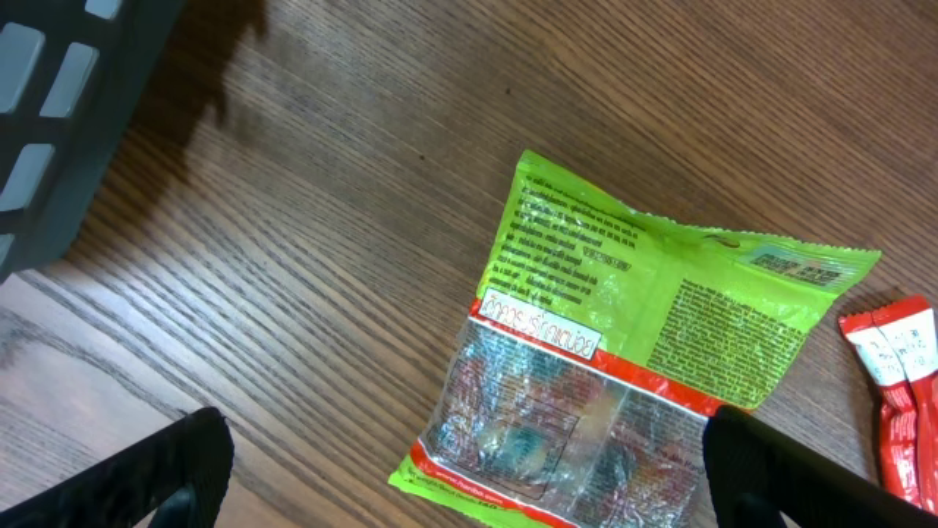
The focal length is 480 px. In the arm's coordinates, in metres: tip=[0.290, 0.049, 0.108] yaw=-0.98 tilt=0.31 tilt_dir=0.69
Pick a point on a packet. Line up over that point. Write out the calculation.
Packet: pixel (642, 314)
Where the gripper would land: (476, 310)
Offset right in the picture ~ 0.066 m
Offset up in the picture ~ 0.001 m
Picture right, in the arm's axes = (cos(yaw), sin(yaw)) = (cos(-0.98), sin(-0.98)) = (0.557, -0.830)
Picture up, in the arm's axes = (-sin(yaw), cos(yaw)) = (0.830, 0.557)
Move = offset right * picture right + offset up * picture up = 0.066 * (0.557, -0.830) + 0.001 * (0.830, 0.557) = (0.038, -0.054) m
Goal = tip + move = (0.290, 0.049) + (0.038, -0.054) = (0.328, -0.005) m
Distance to move = sqrt(0.038**2 + (-0.054)**2) = 0.066 m
Lined up to begin with (within 0.02 m)? 0.066 >= 0.02, so no
